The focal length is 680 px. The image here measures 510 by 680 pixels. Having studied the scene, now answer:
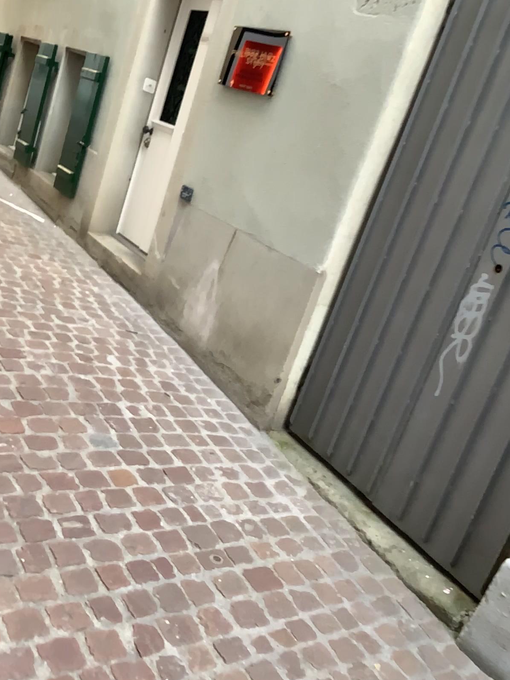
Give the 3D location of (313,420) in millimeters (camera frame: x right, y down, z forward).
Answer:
(256, 347, 2981)

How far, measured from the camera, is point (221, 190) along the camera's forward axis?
3.54 meters

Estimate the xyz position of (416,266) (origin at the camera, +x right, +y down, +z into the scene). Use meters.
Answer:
(0.63, -0.29, 2.65)

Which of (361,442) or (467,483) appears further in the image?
(361,442)

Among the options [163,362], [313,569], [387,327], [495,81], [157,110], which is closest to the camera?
[313,569]

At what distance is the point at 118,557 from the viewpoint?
1953mm

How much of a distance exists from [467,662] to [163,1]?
13.8ft

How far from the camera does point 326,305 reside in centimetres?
297

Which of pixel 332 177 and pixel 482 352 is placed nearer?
pixel 482 352

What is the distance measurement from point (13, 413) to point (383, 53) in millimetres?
1998

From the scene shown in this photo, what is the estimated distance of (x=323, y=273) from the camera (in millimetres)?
2898

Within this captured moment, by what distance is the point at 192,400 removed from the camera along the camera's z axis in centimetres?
315

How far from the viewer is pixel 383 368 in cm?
271

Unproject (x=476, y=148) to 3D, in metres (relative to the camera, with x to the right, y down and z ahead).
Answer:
(0.82, -0.71, 2.49)

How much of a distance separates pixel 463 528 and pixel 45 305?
233 cm

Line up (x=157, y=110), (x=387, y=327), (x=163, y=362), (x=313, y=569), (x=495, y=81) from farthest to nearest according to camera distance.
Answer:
(x=157, y=110)
(x=163, y=362)
(x=387, y=327)
(x=495, y=81)
(x=313, y=569)

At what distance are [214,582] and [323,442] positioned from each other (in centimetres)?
104

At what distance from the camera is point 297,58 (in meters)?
3.16

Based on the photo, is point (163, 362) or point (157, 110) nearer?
point (163, 362)

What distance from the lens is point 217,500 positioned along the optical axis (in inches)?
95.9

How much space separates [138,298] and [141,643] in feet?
8.83

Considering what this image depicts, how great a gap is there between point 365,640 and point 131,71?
391 cm

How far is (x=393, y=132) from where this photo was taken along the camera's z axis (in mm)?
2779
